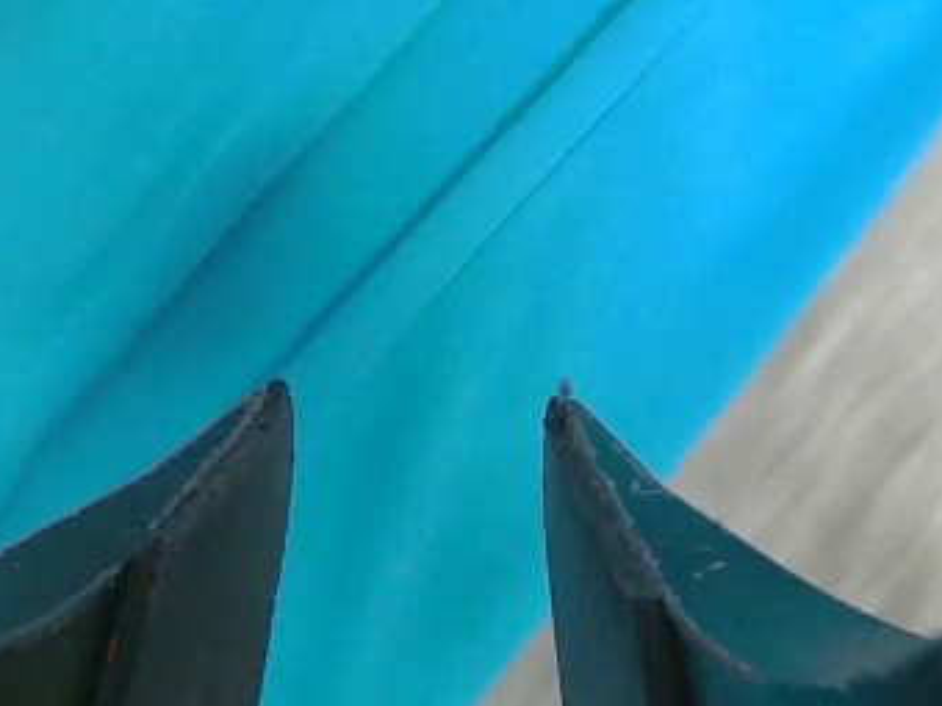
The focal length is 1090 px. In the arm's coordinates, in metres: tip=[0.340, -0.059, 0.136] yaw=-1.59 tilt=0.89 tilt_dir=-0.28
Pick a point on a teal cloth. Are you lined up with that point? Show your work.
Teal cloth: at (452, 20)
Where the gripper would land if lowered vertically: (285, 344)
Error right in the image ≈ 0.042 m
Error up in the image ≈ 0.083 m
Image right, in the arm's axes = (cos(yaw), sin(yaw)) = (cos(-1.59), sin(-1.59)) = (-0.019, -1.000)
Image up, in the arm's axes = (-sin(yaw), cos(yaw)) = (1.000, -0.019)
Move = error right × image right + error up × image up = 0.042 × (-0.019, -1.000) + 0.083 × (1.000, -0.019) = (0.082, -0.044) m
Goal = tip + move = (0.340, -0.059) + (0.082, -0.044) = (0.422, -0.103) m
Distance to move = √(0.082² + (-0.044)²) = 0.093 m
Lined up (within 0.02 m)? 0.093 ≥ 0.02, so no
